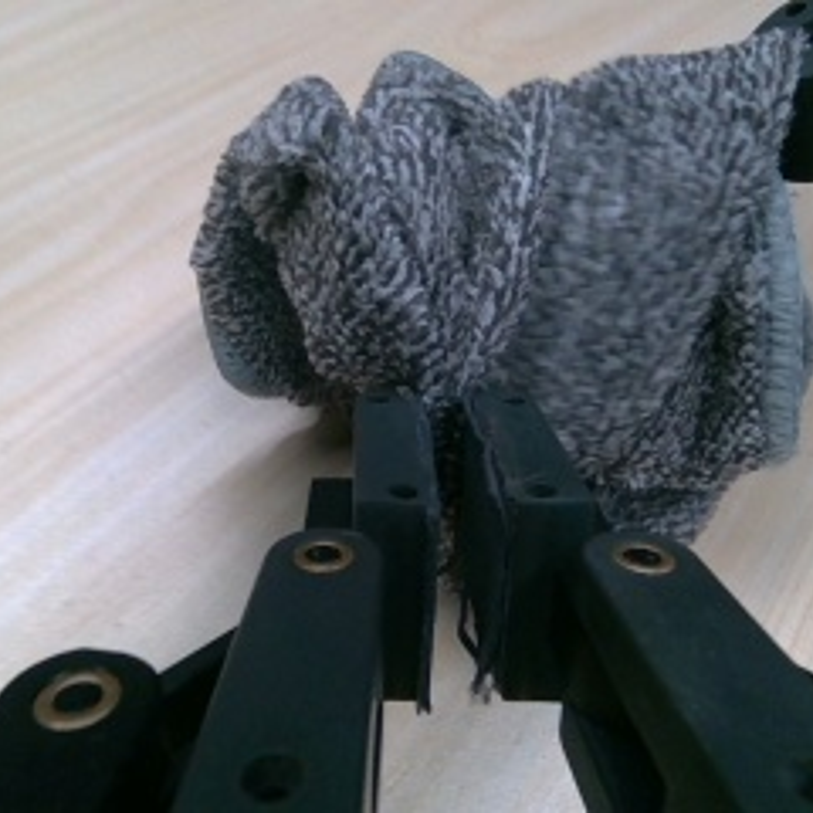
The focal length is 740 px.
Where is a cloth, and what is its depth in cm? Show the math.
Position in the image: (506, 255)
Opposite edges: (202, 297), (801, 282)
Span in the image = √((801 - 202)² + (297 - 282)²) = 599 px
Actual span ≈ 9.9 cm
Distance from the camera = focal length · actual span / span in the image = 740 · 9.9 / 599 = 12.2 cm
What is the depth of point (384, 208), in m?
0.094
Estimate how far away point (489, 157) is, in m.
0.119
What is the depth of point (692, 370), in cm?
12.9
